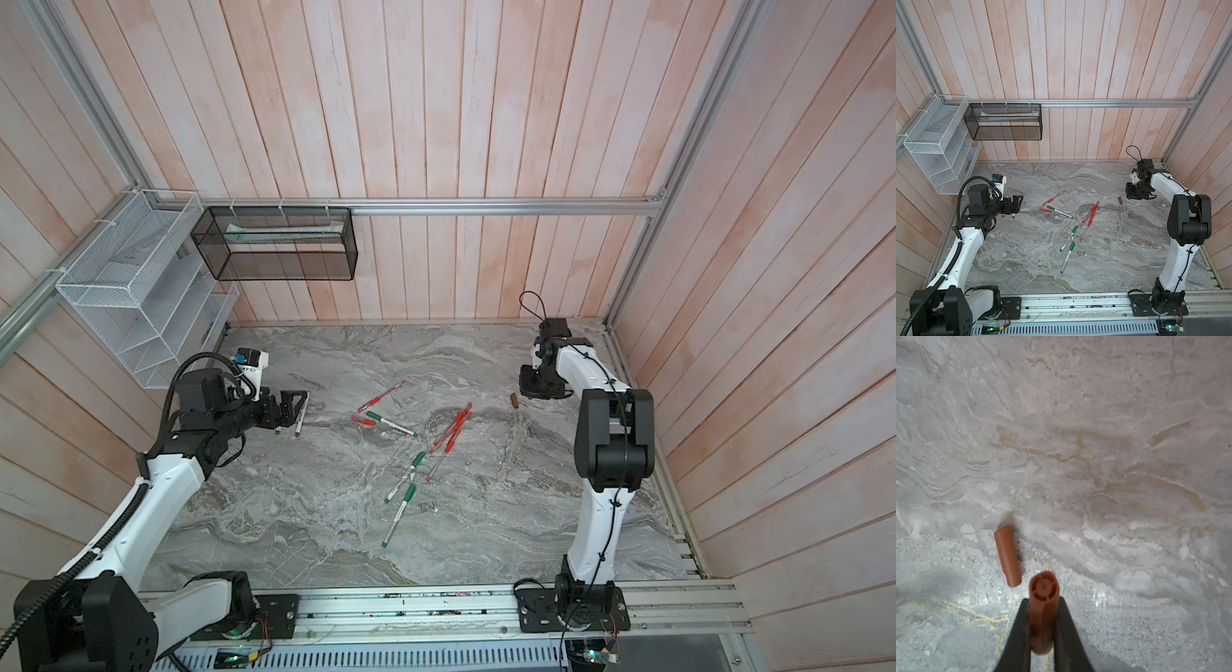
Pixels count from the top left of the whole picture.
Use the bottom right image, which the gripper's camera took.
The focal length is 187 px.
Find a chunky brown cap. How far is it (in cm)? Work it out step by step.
Location: (1043, 615)
Edges: (1028, 612), (1057, 612)
Size in the image = 1057 - 1028 = 29 px
Physical size ≈ 1.1 cm
Depth = focal length * physical size / size in the image = 187 * 1.1 / 29 = 7.1 cm
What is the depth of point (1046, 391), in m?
0.119
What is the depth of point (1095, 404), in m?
0.116
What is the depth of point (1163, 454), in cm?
11.4
